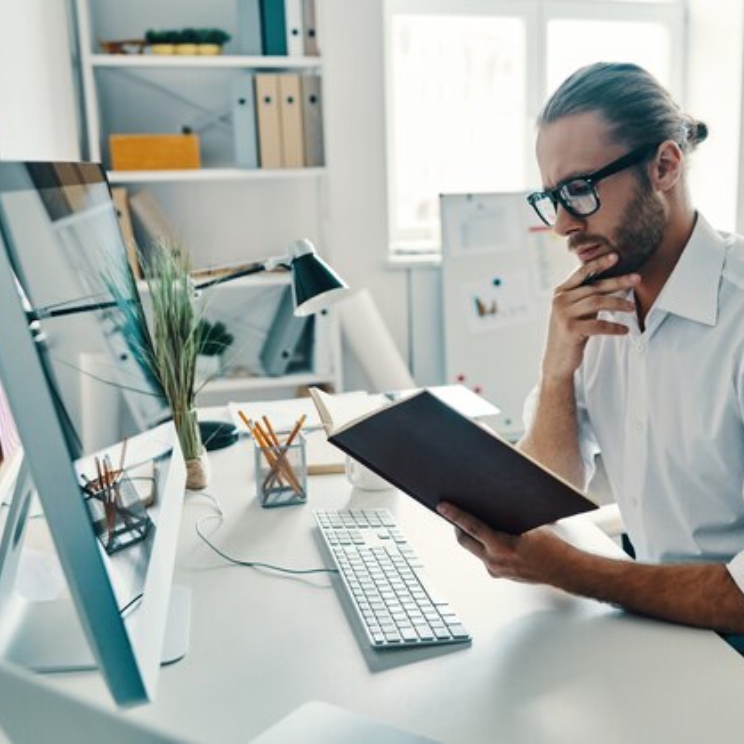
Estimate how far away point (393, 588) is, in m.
1.134
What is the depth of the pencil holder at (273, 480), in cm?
145.2
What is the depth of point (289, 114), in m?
3.133
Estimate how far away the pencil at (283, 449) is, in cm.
144.7
